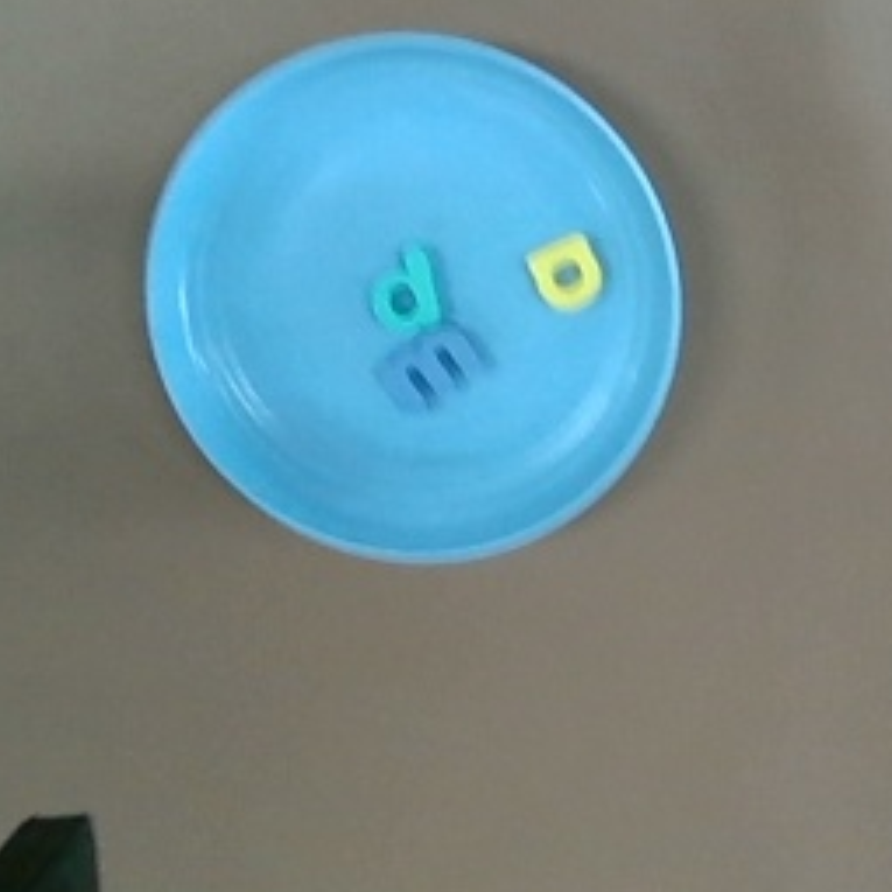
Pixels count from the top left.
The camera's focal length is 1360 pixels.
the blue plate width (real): 20cm
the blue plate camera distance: 51cm
